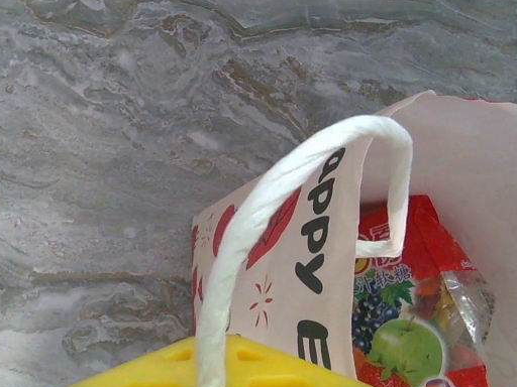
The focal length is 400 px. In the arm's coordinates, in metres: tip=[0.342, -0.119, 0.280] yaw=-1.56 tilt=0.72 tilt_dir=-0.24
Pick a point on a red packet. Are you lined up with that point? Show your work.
Red packet: pixel (414, 348)
Going straight down, the gripper lands at: (148, 321)
Offset right in the picture ≈ 0.132 m
Offset up in the picture ≈ -0.009 m
Picture right, in the arm's axes = (cos(yaw), sin(yaw)) = (cos(-1.56), sin(-1.56)) = (0.011, -1.000)
Picture up, in the arm's axes = (-sin(yaw), cos(yaw)) = (1.000, 0.011)
Move = offset right * picture right + offset up * picture up = 0.132 * (0.011, -1.000) + (-0.009) * (1.000, 0.011) = (-0.008, -0.132) m
New position = tip + move = (0.342, -0.119) + (-0.008, -0.132) = (0.334, -0.251) m
Distance to move = sqrt((-0.008)^2 + (-0.132)^2) = 0.132 m
Lined up (within 0.02 m)? 0.132 >= 0.02, so no
